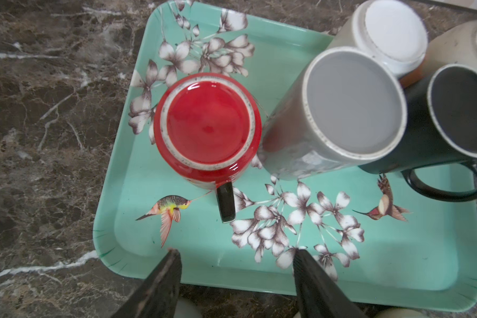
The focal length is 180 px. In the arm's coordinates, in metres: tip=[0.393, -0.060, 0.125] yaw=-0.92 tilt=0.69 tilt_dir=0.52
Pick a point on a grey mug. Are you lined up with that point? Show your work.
Grey mug: at (354, 101)
Going straight down, the gripper lands at: (225, 230)
Error right in the image ≈ 0.078 m
Error up in the image ≈ 0.089 m
Image right, in the arm's axes = (cos(yaw), sin(yaw)) = (cos(-0.92), sin(-0.92)) = (0.606, -0.796)
Image up, in the arm's axes = (-sin(yaw), cos(yaw)) = (0.796, 0.606)
Move = error right × image right + error up × image up = 0.078 × (0.606, -0.796) + 0.089 × (0.796, 0.606) = (0.118, -0.008) m
New position = tip + move = (0.393, -0.060) + (0.118, -0.008) = (0.511, -0.068) m
Length of the move = √(0.118² + (-0.008)²) = 0.118 m
Lined up (within 0.02 m)? 0.118 ≥ 0.02, so no
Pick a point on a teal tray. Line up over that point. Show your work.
Teal tray: at (117, 220)
Going straight down, the gripper lands at: (225, 230)
Error right in the image ≈ -0.116 m
Error up in the image ≈ 0.011 m
Image right, in the arm's axes = (cos(yaw), sin(yaw)) = (cos(-0.92), sin(-0.92)) = (0.606, -0.796)
Image up, in the arm's axes = (-sin(yaw), cos(yaw)) = (0.796, 0.606)
Move = error right × image right + error up × image up = -0.116 × (0.606, -0.796) + 0.011 × (0.796, 0.606) = (-0.062, 0.099) m
New position = tip + move = (0.393, -0.060) + (-0.062, 0.099) = (0.331, 0.039) m
Length of the move = √((-0.062)² + 0.099²) = 0.117 m
Lined up before moving (within 0.02 m)? 0.117 ≥ 0.02, so no
